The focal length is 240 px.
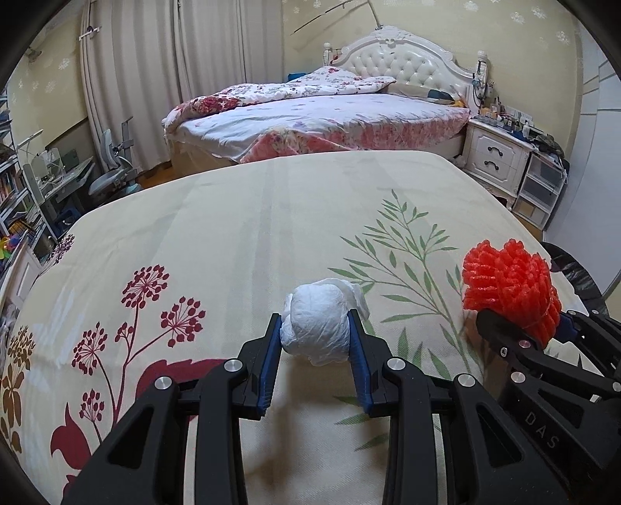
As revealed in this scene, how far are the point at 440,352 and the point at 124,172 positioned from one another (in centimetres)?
232.8

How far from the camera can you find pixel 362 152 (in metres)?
0.372

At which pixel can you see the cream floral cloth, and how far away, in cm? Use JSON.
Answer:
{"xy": [232, 232], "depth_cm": 23.0}

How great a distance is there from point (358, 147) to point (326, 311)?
0.734m

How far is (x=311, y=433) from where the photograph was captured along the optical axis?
10.3 cm

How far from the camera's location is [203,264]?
0.199 meters

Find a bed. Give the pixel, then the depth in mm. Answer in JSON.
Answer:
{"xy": [321, 116], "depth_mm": 666}

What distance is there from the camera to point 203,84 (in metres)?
1.907

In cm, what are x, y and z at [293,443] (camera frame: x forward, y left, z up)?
(9.9, 1.1, -9.6)

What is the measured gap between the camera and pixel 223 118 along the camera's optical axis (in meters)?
0.830

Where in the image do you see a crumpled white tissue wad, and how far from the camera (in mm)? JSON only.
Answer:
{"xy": [316, 330], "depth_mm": 100}

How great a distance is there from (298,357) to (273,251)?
0.100 meters

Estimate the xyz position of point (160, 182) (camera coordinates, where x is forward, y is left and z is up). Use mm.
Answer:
(1963, 1562, 801)

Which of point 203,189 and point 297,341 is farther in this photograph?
point 203,189

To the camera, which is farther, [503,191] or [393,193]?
[503,191]

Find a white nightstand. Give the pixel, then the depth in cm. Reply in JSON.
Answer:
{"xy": [496, 163], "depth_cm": 125.6}

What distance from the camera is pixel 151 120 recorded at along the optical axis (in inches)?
70.30

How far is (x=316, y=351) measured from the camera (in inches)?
4.00

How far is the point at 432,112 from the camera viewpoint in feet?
3.318

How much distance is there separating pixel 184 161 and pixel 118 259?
164.6 cm

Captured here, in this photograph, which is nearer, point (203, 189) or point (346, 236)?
point (346, 236)
